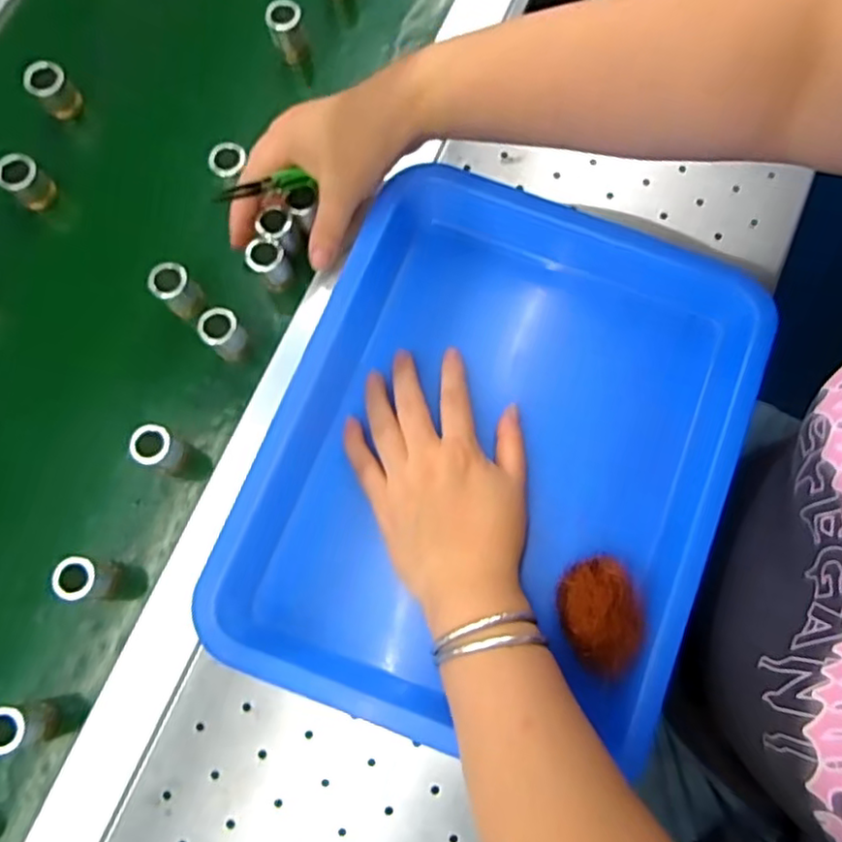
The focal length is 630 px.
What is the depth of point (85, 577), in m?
0.356
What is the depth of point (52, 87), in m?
0.421
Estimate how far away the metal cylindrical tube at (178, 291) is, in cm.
39.9
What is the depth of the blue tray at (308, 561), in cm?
38.6
